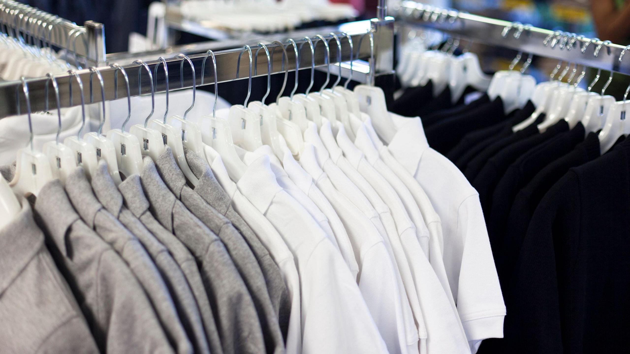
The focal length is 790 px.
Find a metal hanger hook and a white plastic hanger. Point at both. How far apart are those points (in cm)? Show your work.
Metal hanger hook: at (28, 110), depth: about 99.5 cm
White plastic hanger: at (222, 132), depth: about 113.7 cm
Difference across the image: about 22.8 cm
Depth difference = 113.7 - 99.5 = 14.2 cm
Total distance = sqrt(difference across the image^2 + depth difference^2) = sqrt(22.8^2 + 14.2^2) = 26.9 cm
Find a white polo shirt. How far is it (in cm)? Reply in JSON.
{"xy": [455, 230], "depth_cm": 123.9}
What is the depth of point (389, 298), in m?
1.087
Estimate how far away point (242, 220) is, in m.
1.045
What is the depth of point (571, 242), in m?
1.243
